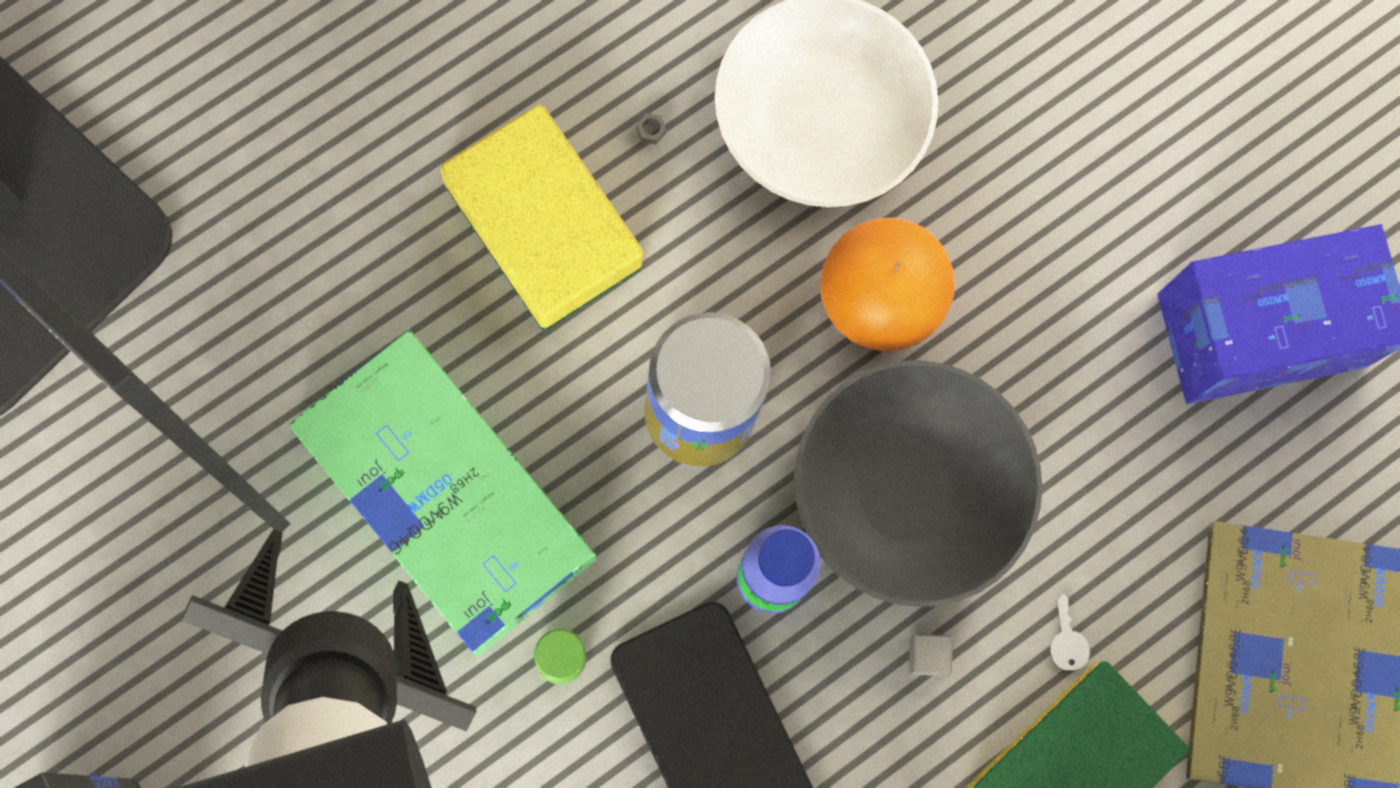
required jaw opening for the can located at (705, 388) (millimeters) ... 64
